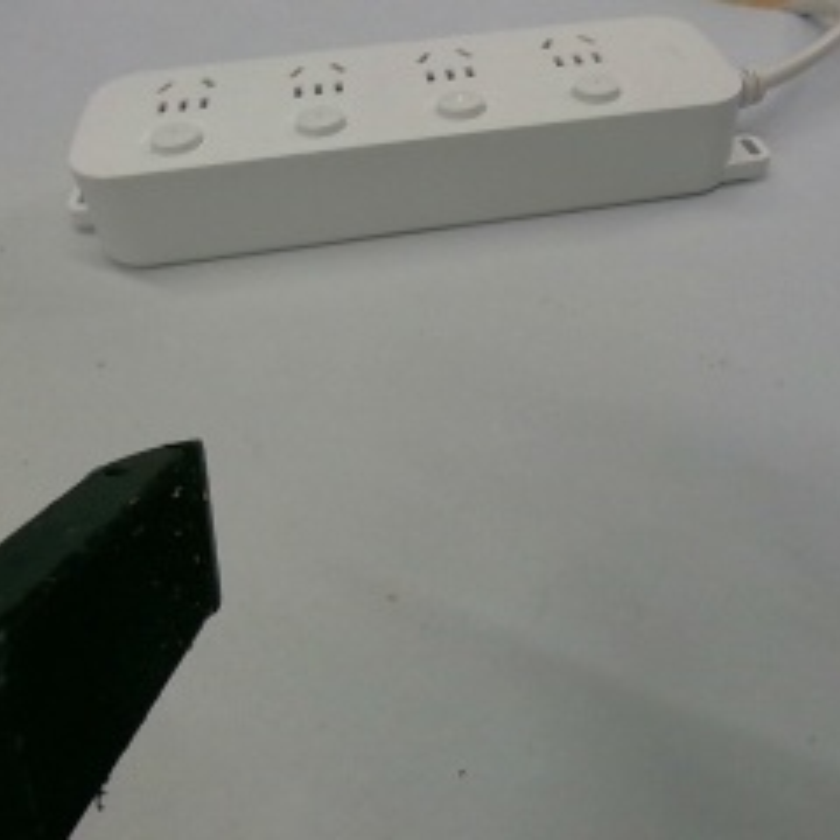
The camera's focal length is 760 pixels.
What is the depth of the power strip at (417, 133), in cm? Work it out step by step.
Physical size ~ 19.9 cm
Opposite edges: (77, 178), (747, 91)
Size in the image = sqrt((747 - 77)**2 + (178 - 91)**2) = 676 px
Distance = focal length * physical size / size in the image = 760 * 19.9 / 676 = 22.4 cm
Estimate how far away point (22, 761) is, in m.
0.061
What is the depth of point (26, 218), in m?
0.254
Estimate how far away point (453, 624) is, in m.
0.153
